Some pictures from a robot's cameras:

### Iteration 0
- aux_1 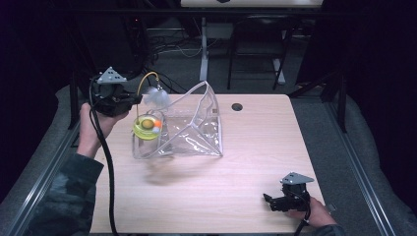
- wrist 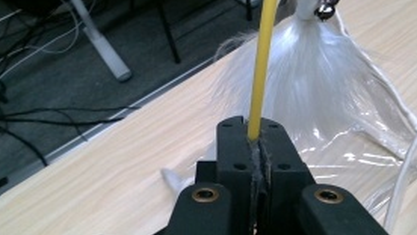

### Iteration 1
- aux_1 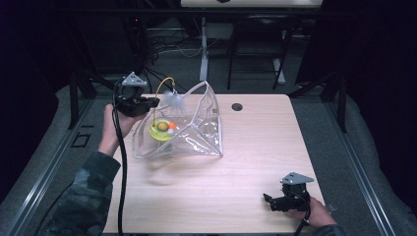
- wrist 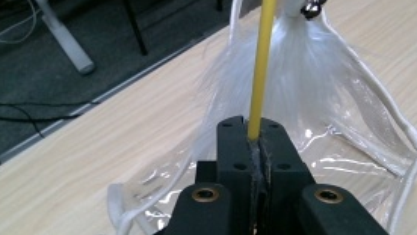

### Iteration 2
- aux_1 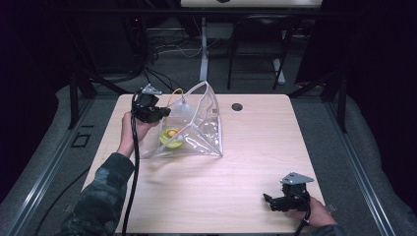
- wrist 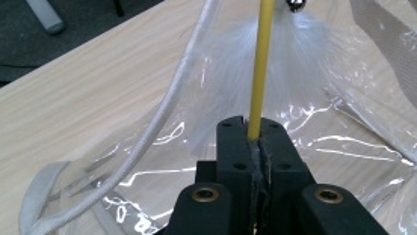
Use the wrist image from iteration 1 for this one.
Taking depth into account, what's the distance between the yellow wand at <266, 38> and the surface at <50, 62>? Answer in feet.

5.4ft

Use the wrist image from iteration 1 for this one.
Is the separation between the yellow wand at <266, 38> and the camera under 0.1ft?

no

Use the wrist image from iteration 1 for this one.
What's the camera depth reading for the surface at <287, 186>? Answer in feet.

0.3ft

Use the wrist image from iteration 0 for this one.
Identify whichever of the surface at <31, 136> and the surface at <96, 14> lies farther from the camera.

the surface at <96, 14>

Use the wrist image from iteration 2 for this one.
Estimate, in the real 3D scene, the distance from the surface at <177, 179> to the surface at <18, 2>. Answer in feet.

5.0ft

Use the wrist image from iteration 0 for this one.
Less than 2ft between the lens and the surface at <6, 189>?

no

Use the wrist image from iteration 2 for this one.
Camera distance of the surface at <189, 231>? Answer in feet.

0.2ft

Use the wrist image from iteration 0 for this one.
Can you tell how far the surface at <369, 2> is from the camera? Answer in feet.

1.9ft

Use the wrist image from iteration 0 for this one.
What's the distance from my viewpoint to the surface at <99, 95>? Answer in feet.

5.1ft

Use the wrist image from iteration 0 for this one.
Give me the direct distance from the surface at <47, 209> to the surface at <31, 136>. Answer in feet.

3.8ft

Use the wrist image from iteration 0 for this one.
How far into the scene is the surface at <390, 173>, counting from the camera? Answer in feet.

1.3ft

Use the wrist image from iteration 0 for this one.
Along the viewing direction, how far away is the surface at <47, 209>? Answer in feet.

1.5ft

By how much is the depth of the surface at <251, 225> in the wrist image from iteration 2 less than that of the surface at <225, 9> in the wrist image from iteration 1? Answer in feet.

5.0ft

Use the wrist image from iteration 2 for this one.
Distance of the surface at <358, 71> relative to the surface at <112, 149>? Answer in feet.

0.9ft

